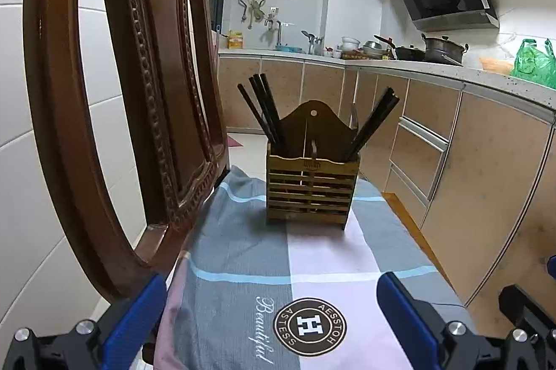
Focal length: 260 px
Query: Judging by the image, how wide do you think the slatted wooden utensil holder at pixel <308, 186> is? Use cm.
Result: about 14cm
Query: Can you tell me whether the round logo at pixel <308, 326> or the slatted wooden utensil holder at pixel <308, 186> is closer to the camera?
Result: the round logo
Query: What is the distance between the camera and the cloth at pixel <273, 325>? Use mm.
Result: about 270mm
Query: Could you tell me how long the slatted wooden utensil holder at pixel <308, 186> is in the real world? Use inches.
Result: about 8in
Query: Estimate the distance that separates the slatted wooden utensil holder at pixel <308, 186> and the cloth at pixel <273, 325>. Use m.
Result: about 0.22m
